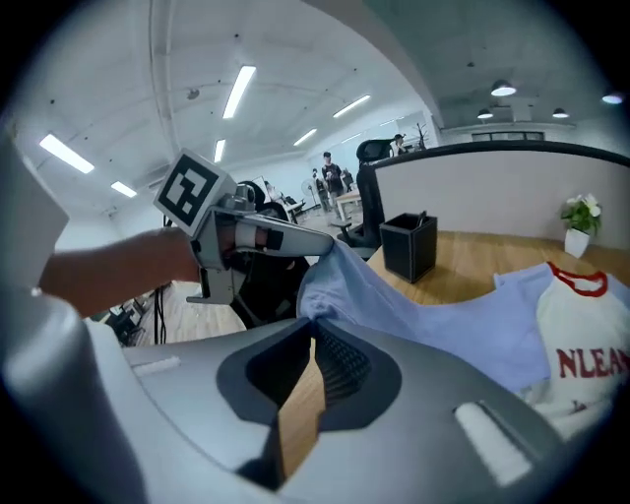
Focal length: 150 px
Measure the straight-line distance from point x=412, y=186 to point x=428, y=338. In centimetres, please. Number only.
43.3
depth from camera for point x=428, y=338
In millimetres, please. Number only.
162
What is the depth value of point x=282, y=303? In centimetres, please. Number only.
65.7
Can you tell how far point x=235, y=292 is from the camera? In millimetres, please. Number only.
152
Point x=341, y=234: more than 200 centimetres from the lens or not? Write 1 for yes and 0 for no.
0
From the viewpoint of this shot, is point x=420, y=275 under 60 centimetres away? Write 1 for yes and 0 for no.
1
